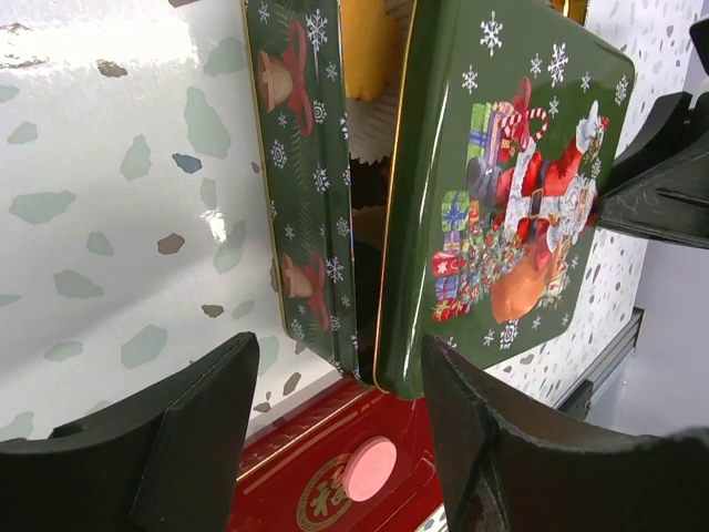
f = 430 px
**Question:** If a background remover erased everything farther away than the nearer of the orange cookie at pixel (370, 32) and the pink disc, would the orange cookie be erased?
**Answer:** no

**Question:** Treating the image as a 2D array with row 0 at the bottom, is the pink disc in a lower-numbered row than the orange cookie?
**Answer:** yes

**Question:** Scanning the photo from top to bottom, do you reach the orange cookie after the pink disc?
**Answer:** no

